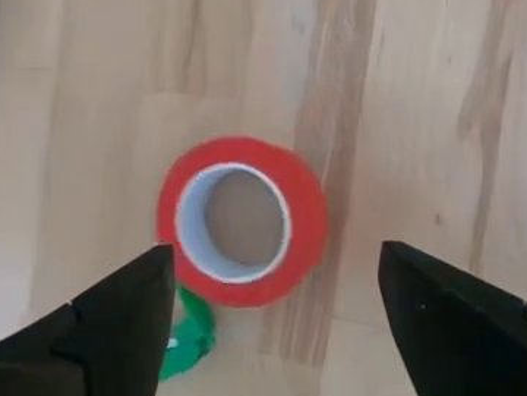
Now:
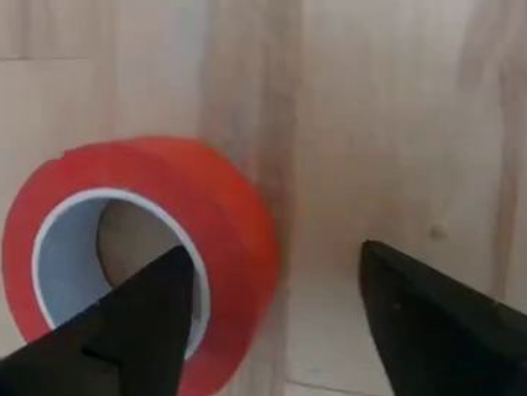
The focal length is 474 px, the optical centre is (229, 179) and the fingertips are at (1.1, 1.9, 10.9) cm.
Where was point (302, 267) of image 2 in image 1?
[350, 241]
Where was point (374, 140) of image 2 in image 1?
[403, 163]
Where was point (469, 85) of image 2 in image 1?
[463, 136]
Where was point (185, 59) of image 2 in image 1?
[290, 104]
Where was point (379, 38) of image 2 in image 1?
[410, 101]
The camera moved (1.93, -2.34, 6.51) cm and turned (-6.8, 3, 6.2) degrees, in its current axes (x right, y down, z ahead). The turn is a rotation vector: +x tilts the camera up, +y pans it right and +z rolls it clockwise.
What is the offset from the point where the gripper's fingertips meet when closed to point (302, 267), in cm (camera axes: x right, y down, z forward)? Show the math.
In image 1: (350, 241)
Lens distortion: small
With the camera's turn undone = (350, 241) rotated by (6.8, -3, -6.2) degrees = (326, 172)
Disparity in y = 172 − 267 = -95 px
Pixels from centre = 172 − 179 = -7 px
Depth = (focal length × move down − pixels from centre × move ahead) / disparity = (474 × (-2.34) − (-7) × 6.51) / (-95) = (-1109.16 − (-45.57)) / (-95) = -1063.59 / (-95) = 11.2 cm
Right of the camera = (x − centre x) × depth / focal length = (302 − 229) × 11.2 / 474 = 1.7 cm
Down from the camera = (y − centre y) × depth / focal length = (267 − 179) × 11.2 / 474 = 2.1 cm
Offset = (right, down, depth) − fingertips = (1.7, 2.1, 11.2) − (1.1, 1.9, 10.9) = (0.6, 0.2, 0.3) cm
Between the fingers? yes
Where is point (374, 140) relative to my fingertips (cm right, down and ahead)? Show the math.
In image 1: (403, 163)
Lens distortion: small
With the camera's turn undone = (403, 163) rotated by (6.8, -3, -6.2) degrees = (372, 90)
Disparity in y = 90 − 140 = -50 px
Pixels from centre = 90 − 179 = -89 px
Depth = (focal length × move down − pixels from centre × move ahead) / disparity = (474 × (-2.34) − (-89) × 6.51) / (-50) = (-1109.16 − (-579.39)) / (-50) = -529.77 / (-50) = 10.6 cm
Right of the camera = (x − centre x) × depth / focal length = (374 − 229) × 10.6 / 474 = 3.2 cm
Down from the camera = (y − centre y) × depth / focal length = (140 − 179) × 10.6 / 474 = -0.9 cm
Offset = (right, down, depth) − fingertips = (3.2, -0.9, 10.6) − (1.1, 1.9, 10.9) = (2.1, -2.8, -0.3) cm
Between the fingers? no
